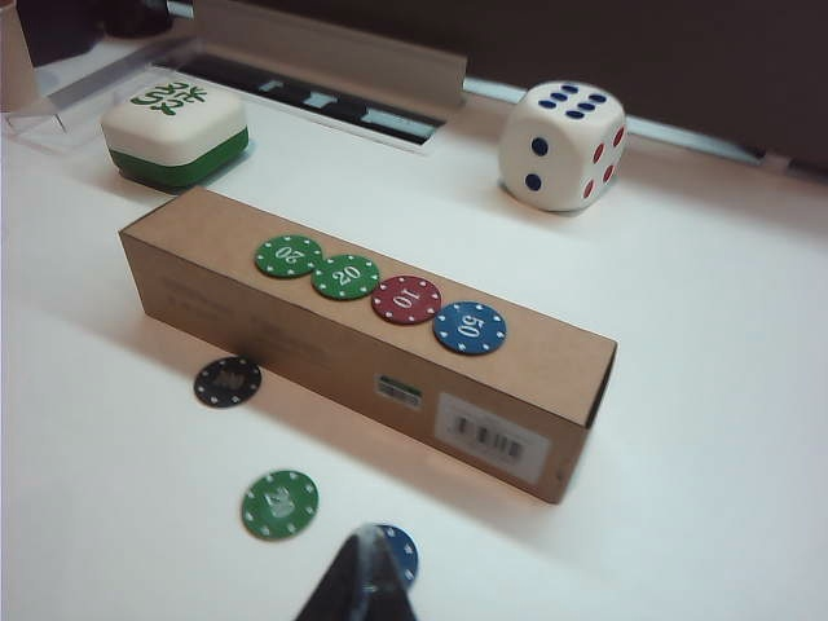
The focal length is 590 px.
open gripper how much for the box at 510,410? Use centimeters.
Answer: 8.8 cm
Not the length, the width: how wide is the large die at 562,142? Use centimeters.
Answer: 10.5 cm
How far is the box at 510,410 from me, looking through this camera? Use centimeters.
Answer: 28.4 cm
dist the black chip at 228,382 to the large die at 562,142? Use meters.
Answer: 0.305 m
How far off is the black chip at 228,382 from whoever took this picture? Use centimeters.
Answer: 35.5 cm
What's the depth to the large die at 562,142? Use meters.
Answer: 0.462 m
